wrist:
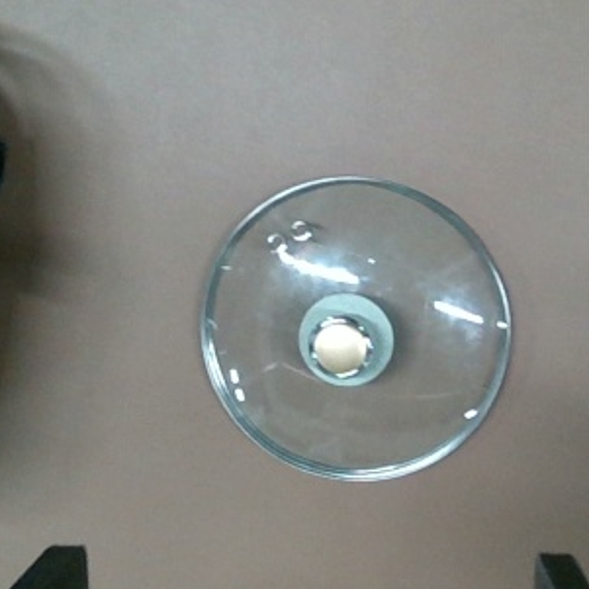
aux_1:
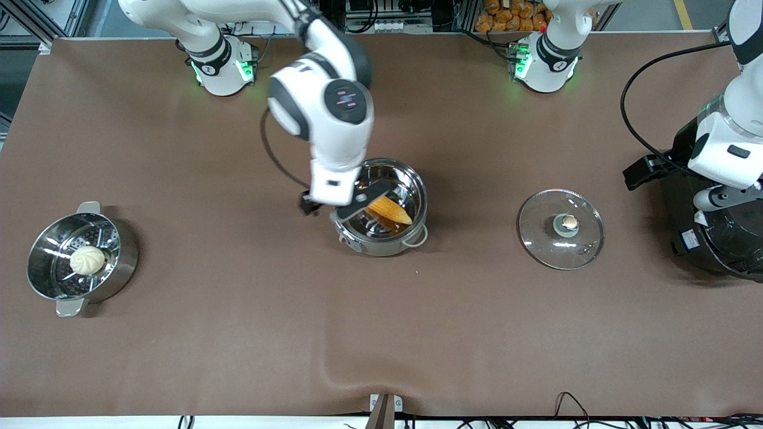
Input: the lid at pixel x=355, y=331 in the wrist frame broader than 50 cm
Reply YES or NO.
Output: NO
